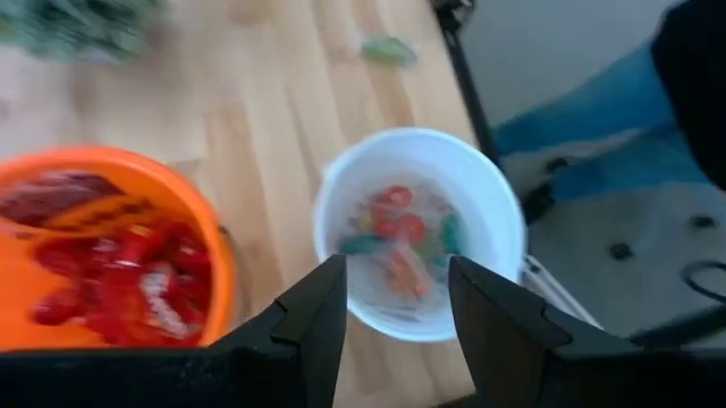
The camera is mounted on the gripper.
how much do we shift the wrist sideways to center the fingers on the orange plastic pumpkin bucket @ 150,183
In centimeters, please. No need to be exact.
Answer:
Roughly 15 cm left.
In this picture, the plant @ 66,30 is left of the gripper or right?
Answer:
From what I can see, left.
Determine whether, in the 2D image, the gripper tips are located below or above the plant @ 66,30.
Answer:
In the 2D image, the gripper tips are below the plant @ 66,30.
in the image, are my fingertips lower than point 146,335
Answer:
No.
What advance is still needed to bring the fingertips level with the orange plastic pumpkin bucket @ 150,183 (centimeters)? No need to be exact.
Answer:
13 cm ahead.
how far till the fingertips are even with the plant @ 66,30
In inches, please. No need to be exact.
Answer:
Still 8 in.
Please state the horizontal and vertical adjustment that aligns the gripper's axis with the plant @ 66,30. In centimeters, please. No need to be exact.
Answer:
It's 23 cm left and 9 cm up.
